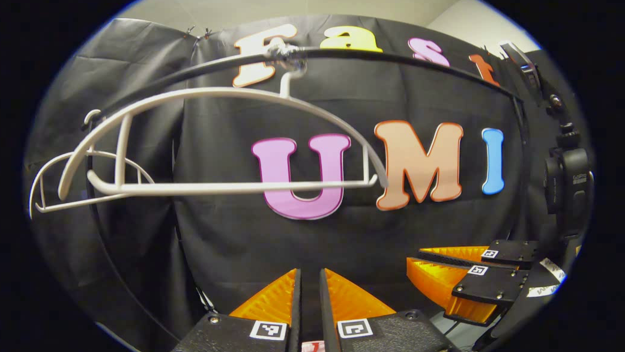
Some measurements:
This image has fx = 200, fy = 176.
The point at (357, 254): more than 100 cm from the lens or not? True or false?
false
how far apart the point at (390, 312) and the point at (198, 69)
They're about 32.8 cm apart.
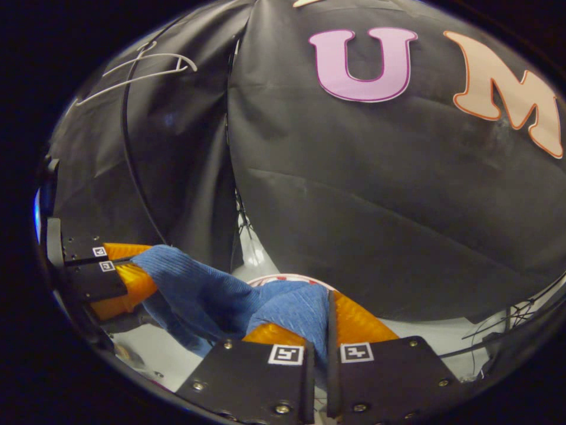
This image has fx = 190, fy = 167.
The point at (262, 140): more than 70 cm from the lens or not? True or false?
false
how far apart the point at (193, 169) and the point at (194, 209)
They're about 11.9 cm apart.
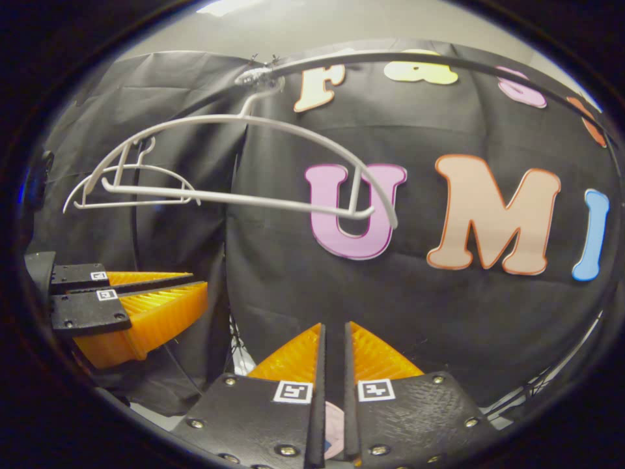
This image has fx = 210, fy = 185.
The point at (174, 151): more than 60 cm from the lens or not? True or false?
false
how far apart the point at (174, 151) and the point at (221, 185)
They're about 17.0 cm apart.
